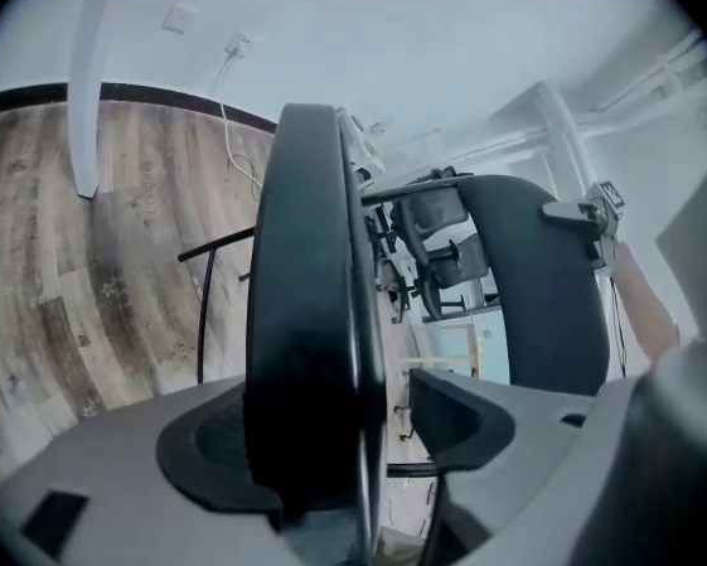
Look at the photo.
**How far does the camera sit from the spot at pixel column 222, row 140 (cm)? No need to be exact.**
approx. 64 cm

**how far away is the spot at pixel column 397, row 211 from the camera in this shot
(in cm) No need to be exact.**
approx. 116 cm

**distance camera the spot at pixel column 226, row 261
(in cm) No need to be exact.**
approx. 61 cm

